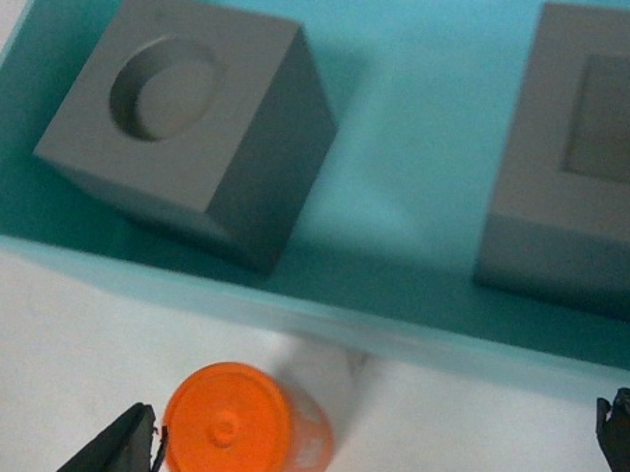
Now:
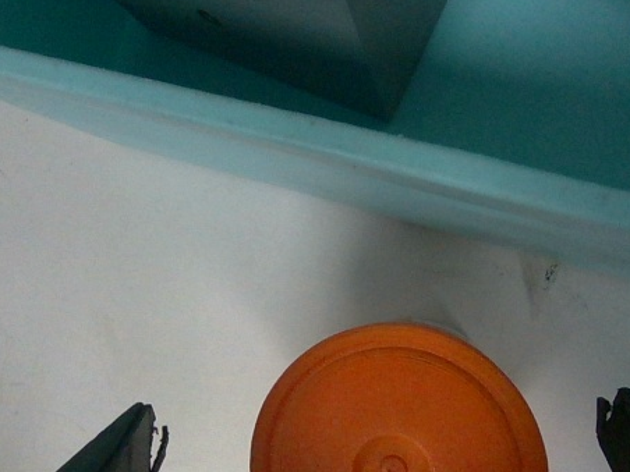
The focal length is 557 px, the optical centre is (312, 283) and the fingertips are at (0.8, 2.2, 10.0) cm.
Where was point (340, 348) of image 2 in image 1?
[206, 373]
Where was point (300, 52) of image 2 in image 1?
[212, 243]
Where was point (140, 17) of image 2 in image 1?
[133, 223]
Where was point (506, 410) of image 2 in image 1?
[273, 397]
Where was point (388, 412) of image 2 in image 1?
[224, 403]
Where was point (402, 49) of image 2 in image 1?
[267, 240]
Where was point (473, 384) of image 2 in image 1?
[262, 389]
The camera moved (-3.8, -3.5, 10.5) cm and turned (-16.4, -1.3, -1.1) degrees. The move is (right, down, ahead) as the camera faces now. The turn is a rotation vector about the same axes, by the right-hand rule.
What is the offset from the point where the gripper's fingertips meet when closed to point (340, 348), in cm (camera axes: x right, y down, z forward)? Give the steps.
Match in image 1: (206, 373)
Lens distortion: small
Without the rotation = (206, 373) rotated by (16.4, 1.3, 1.1) degrees = (219, 210)
Parallax in y = 210 - 348 = -138 px
Pixels from centre = 210 - 283 = -73 px
Depth = (focal length * move down - pixels from centre * move ahead) / parallax = (557 * (-3.5) - (-73) * 10.5) / (-138) = (-1949.5 - (-766.5)) / (-138) = -1183 / (-138) = 8.6 cm
Right of the camera = (x - centre x) * depth / focal length = (340 - 312) * 8.6 / 557 = 0.4 cm
Down from the camera = (y - centre y) * depth / focal length = (348 - 283) * 8.6 / 557 = 1.0 cm
From the fingertips = (right, down, depth) - fingertips = (0.4, 1.0, 8.6) - (0.8, 2.2, 10.0) = (-0.4, -1.2, -1.4) cm
If I closed now, would that point be between the fingertips? no
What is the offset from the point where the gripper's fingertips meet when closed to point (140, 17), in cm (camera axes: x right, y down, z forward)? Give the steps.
Match in image 1: (133, 223)
Lens distortion: small
Without the rotation = (133, 223) rotated by (16.4, 1.3, 1.1) degrees = (137, 49)
Parallax in y = 49 - 17 = 32 px
Pixels from centre = 49 - 283 = -234 px
Depth = (focal length * move down - pixels from centre * move ahead) / parallax = (557 * (-3.5) - (-234) * 10.5) / 32 = (-1949.5 - (-2457)) / 32 = 507.5 / 32 = 15.9 cm
Right of the camera = (x - centre x) * depth / focal length = (140 - 312) * 15.9 / 557 = -4.9 cm
Down from the camera = (y - centre y) * depth / focal length = (17 - 283) * 15.9 / 557 = -7.6 cm
From the fingertips = (right, down, depth) - fingertips = (-4.9, -7.6, 15.9) - (0.8, 2.2, 10.0) = (-5.7, -9.8, 5.9) cm
If I closed now, would that point be between the fingertips? no
